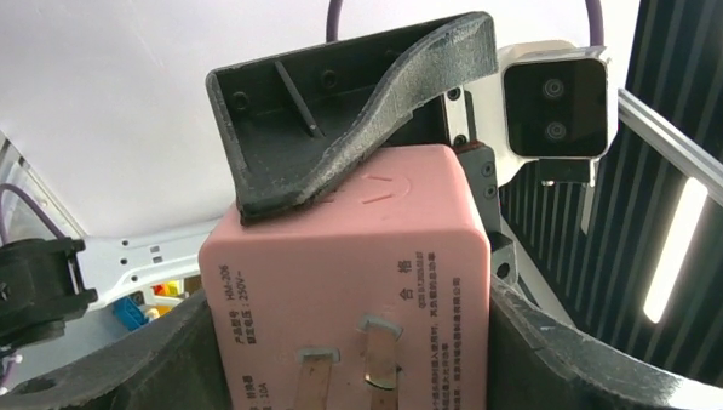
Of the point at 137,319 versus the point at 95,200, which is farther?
the point at 137,319

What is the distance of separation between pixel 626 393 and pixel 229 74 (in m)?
0.143

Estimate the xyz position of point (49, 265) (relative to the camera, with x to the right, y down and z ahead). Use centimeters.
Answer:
(-26.7, 5.1, 44.3)

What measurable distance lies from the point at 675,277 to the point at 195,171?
3.250 meters

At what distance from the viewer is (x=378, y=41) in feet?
0.586

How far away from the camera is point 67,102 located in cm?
67.8

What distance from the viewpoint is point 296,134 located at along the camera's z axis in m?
0.143

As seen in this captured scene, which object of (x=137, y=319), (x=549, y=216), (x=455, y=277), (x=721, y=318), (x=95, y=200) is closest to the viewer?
(x=455, y=277)

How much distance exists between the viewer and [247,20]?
2.210ft

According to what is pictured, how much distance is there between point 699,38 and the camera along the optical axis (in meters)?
2.460

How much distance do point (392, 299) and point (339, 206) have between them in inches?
0.91

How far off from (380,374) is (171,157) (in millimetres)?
732

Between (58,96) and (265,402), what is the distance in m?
0.691

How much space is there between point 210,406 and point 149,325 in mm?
23

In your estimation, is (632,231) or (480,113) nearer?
(480,113)

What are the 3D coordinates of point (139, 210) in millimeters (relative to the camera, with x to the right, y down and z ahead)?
(-347, 9, 815)

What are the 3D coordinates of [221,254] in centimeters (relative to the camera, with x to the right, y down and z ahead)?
(-2.8, 1.0, 10.5)

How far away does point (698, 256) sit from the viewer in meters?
2.986

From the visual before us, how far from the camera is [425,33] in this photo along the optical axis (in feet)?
0.594

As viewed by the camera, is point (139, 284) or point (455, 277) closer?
point (455, 277)

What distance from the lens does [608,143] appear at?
22.0cm

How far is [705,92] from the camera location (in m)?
2.509

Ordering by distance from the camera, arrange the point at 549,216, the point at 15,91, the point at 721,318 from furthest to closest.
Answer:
1. the point at 549,216
2. the point at 721,318
3. the point at 15,91
